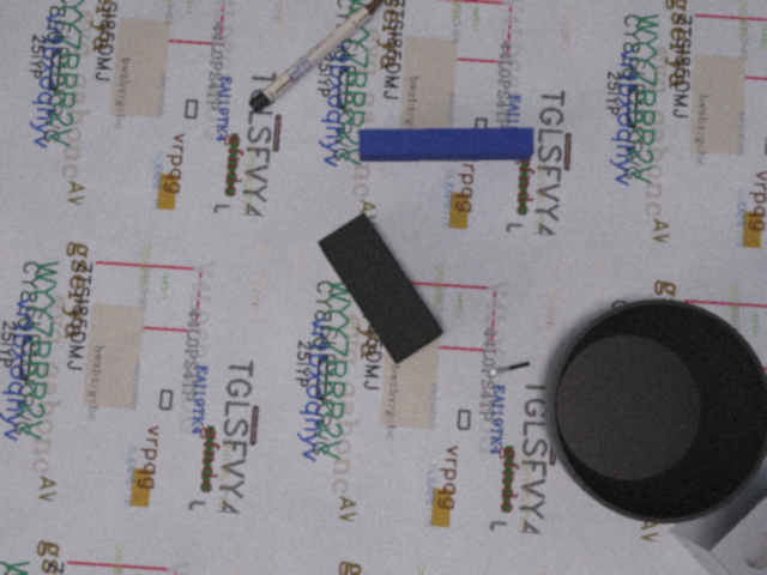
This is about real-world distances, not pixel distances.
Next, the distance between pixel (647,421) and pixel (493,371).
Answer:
93mm
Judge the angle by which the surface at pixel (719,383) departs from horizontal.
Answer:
75 degrees
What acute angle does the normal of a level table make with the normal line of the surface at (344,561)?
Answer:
0 degrees
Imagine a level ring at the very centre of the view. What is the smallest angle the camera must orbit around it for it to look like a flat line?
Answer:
84 degrees
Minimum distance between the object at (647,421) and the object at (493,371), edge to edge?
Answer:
17mm
